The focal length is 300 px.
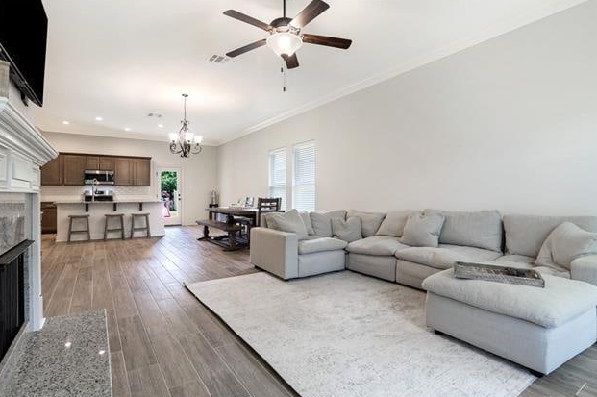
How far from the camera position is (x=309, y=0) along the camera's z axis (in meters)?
2.82

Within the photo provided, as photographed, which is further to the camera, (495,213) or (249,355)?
(495,213)

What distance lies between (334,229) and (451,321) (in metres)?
2.53

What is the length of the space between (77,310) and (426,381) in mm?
3086

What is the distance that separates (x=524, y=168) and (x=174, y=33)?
416 centimetres

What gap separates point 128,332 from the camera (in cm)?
246

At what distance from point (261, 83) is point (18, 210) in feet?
12.7

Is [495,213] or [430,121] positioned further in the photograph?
[430,121]

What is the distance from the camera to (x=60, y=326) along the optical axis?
240cm

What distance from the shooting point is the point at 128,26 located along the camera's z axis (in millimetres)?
3249

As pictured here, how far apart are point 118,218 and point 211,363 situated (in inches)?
265

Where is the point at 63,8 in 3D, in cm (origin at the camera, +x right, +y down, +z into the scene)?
(-232, -188, 293)

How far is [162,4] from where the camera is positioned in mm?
2859

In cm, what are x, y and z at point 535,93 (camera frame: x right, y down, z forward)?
(250, -110, 317)

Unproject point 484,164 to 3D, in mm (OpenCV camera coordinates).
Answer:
(2214, -402, 3585)

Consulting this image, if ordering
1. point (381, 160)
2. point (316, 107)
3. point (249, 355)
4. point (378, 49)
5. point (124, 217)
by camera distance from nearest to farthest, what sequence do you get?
point (249, 355) → point (378, 49) → point (381, 160) → point (316, 107) → point (124, 217)

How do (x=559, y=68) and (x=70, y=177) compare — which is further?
(x=70, y=177)

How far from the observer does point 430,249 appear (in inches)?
133

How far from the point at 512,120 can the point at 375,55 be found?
1.85 m

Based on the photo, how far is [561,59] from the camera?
3.00 meters

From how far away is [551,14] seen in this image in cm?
303

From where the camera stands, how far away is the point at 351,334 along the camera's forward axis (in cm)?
241

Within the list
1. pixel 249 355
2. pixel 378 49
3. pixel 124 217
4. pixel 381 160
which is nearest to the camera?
pixel 249 355
